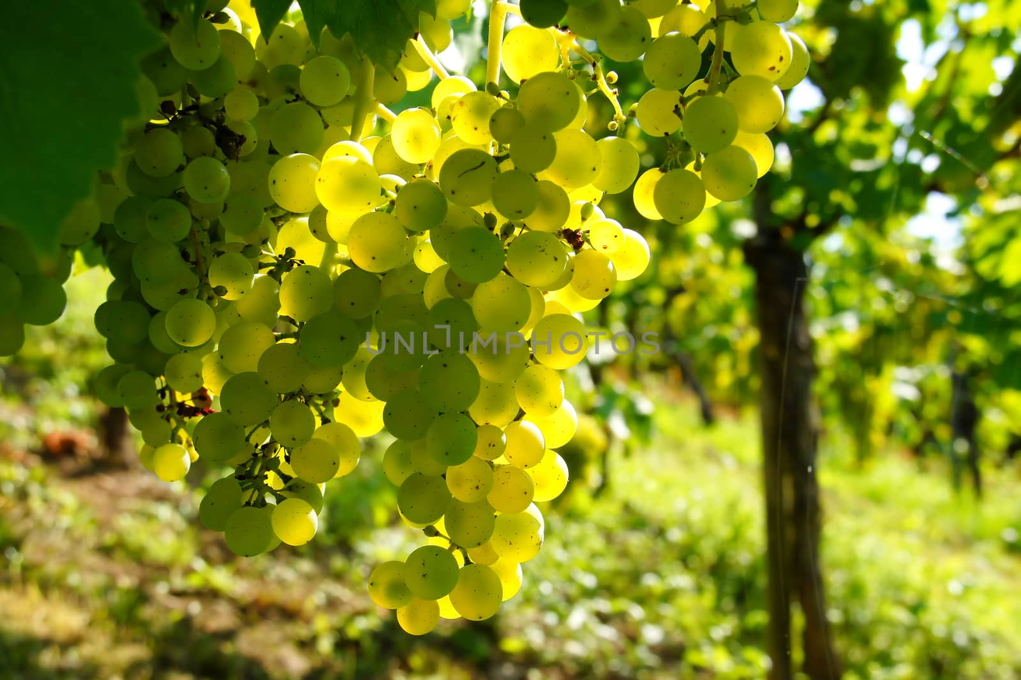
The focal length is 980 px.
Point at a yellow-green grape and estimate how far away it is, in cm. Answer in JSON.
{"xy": [348, 186], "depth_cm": 23.9}
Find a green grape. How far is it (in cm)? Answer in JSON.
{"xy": [549, 101], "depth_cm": 22.7}
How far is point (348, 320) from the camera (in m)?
0.246
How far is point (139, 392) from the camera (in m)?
0.279
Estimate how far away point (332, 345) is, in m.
0.241
